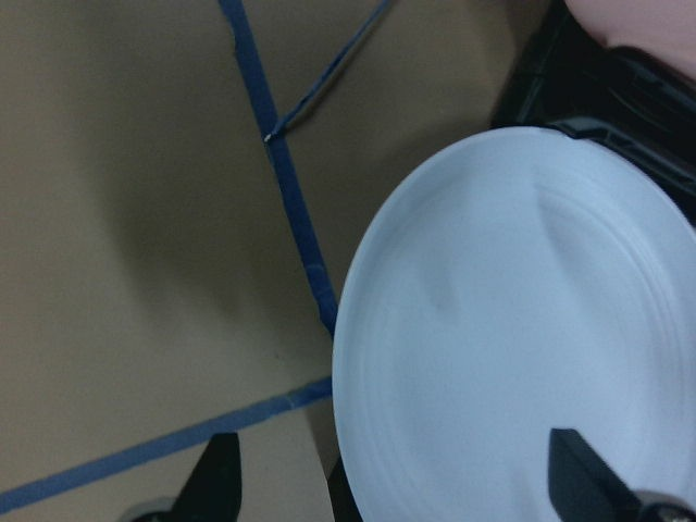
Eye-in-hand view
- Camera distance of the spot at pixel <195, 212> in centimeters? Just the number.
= 23.3
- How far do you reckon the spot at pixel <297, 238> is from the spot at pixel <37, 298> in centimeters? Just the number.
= 11.9
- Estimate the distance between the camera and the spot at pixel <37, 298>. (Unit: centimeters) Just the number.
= 22.6
